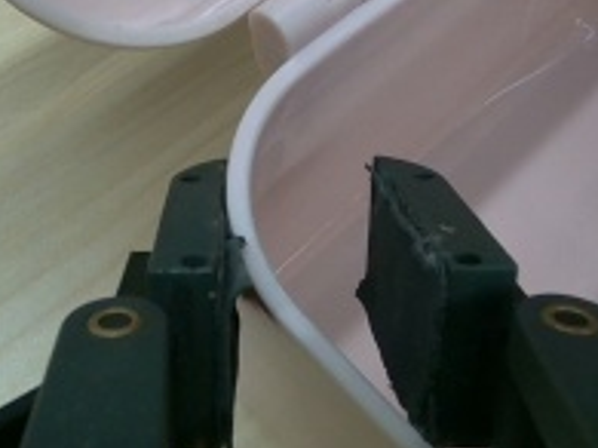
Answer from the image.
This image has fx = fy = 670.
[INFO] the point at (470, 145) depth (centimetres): 24.1
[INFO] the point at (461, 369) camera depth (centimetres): 8.0
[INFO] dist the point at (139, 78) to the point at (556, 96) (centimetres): 15.5
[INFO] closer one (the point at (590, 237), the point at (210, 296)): point at (210, 296)
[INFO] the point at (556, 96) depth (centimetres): 25.3
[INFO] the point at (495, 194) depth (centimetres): 23.5
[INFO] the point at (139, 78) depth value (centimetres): 23.5
